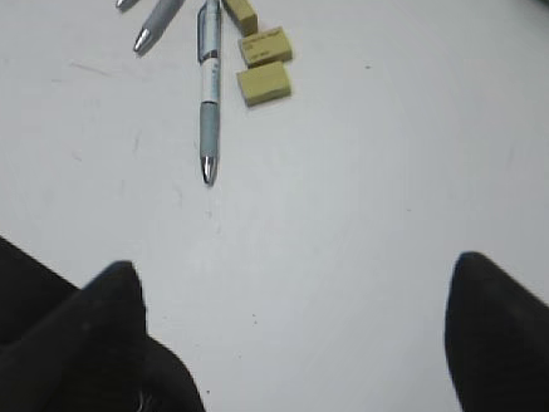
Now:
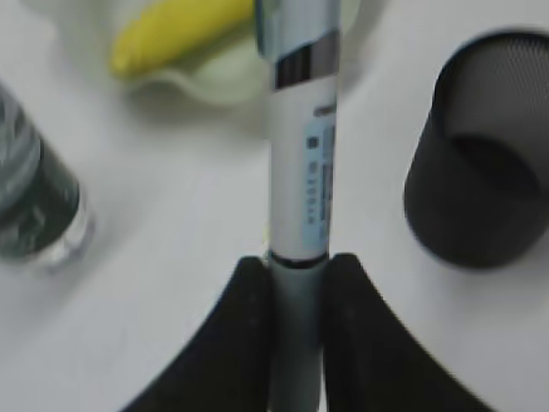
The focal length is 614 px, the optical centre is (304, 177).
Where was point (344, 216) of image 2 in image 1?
out of view
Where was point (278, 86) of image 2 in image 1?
moved
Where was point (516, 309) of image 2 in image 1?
out of view
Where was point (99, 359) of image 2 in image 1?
out of view
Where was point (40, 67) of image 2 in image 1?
out of view
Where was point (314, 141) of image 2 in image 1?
moved
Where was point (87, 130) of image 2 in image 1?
out of view
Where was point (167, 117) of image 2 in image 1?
out of view
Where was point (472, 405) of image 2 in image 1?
on the gripper
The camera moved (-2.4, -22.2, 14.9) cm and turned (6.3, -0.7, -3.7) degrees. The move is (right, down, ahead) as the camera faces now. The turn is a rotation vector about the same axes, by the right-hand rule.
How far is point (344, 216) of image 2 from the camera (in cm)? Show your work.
In image 1: out of view, so can't triangulate
Depth ≈ 34.8 cm
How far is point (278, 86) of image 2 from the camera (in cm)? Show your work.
In image 1: it moved, so can't triangulate
Depth ≈ 9.3 cm
